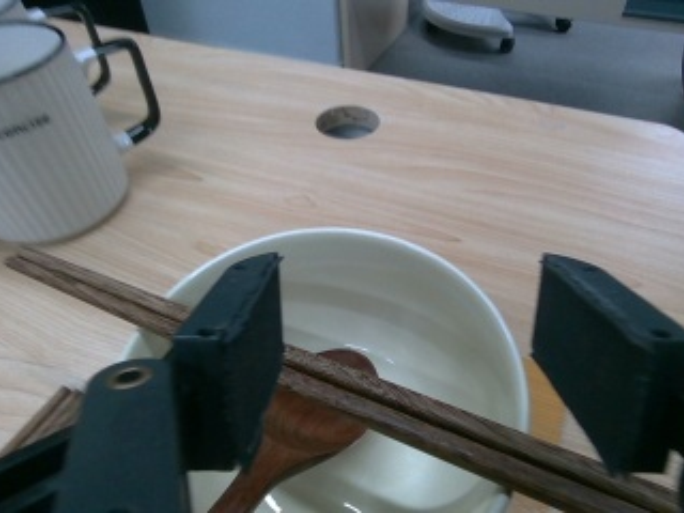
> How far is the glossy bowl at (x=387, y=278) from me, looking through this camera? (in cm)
Looks like 17.7 cm.
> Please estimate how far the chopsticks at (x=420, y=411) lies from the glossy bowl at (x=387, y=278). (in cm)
Just about 8.5 cm.
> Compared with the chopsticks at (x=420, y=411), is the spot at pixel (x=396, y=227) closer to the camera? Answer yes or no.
no
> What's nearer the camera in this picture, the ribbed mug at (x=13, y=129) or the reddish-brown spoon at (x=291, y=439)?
The nearer one is the reddish-brown spoon.
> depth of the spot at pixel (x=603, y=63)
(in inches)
Depth: 64.1 in.
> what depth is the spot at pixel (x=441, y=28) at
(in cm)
Roughly 189.5 cm.
